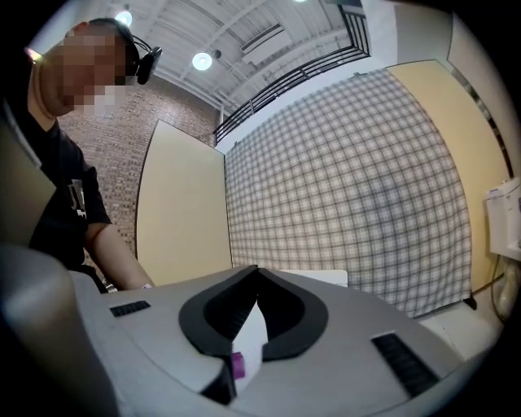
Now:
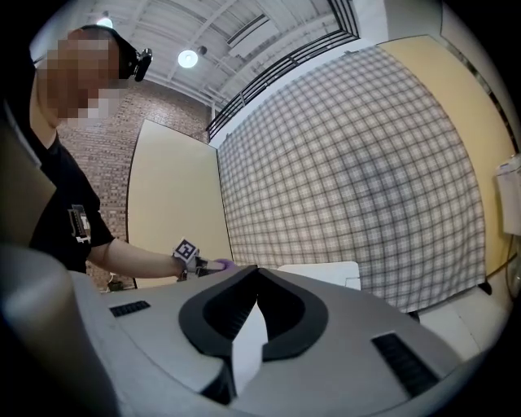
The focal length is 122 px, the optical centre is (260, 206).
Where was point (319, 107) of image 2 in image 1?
[325, 127]
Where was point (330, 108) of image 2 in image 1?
[336, 129]
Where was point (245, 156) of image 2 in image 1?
[252, 165]
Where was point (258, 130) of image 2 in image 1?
[266, 142]
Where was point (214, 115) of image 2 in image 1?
[222, 119]
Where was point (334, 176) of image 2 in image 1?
[332, 192]
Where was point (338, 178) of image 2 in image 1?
[336, 195]
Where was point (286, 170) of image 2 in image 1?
[290, 183]
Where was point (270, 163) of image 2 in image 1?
[275, 174]
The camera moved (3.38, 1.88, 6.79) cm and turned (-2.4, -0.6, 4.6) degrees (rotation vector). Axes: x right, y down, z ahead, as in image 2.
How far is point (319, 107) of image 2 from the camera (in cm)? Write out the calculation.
Match in image 1: (325, 127)
Lens distortion: too large to triangulate
Estimated depth ≈ 62.5 cm
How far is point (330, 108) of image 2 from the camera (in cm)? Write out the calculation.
Match in image 1: (336, 129)
Lens distortion: too large to triangulate
Estimated depth ≈ 58.4 cm
